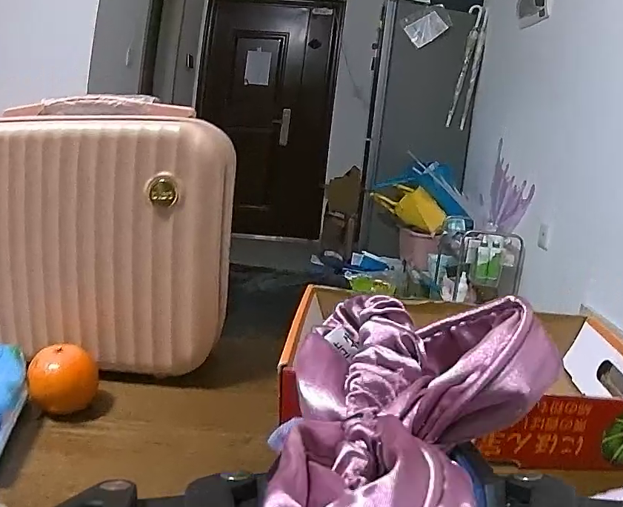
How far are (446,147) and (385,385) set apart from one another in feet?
10.021

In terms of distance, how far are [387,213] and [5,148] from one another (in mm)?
2595

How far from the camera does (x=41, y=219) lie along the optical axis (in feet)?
1.495

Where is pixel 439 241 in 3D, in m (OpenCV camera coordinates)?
(0.568, -0.059, 2.430)

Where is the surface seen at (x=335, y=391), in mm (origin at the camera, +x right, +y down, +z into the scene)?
(6, 36, 141)

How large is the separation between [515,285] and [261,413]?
183.3cm

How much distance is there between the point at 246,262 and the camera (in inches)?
166.41

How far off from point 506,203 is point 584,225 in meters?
0.742

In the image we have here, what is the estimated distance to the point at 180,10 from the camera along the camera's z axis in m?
3.850

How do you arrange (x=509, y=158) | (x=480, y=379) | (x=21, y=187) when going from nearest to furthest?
(x=480, y=379) → (x=21, y=187) → (x=509, y=158)

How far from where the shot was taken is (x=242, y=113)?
15.566ft

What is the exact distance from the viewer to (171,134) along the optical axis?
44.7 cm

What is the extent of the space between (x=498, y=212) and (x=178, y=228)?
216.4 cm

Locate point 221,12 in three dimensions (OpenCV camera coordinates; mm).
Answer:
(-838, -2129, 4536)

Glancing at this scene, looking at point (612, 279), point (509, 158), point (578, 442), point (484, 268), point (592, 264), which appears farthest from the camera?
point (509, 158)

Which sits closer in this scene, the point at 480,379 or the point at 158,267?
the point at 480,379

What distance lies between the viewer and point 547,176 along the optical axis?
1.899 metres

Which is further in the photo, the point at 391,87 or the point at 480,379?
the point at 391,87

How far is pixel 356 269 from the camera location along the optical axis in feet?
9.873

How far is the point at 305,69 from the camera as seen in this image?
467.4cm

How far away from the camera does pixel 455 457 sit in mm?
129

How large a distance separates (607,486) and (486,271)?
5.468 ft

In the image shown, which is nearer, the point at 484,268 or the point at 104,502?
the point at 104,502
